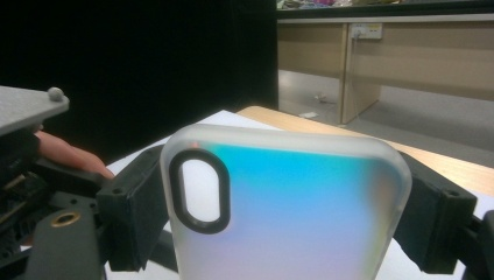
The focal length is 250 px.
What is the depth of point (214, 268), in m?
0.086
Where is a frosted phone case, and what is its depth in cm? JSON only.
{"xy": [312, 193], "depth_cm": 7.0}
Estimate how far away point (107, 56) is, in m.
0.916
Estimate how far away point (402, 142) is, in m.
1.535
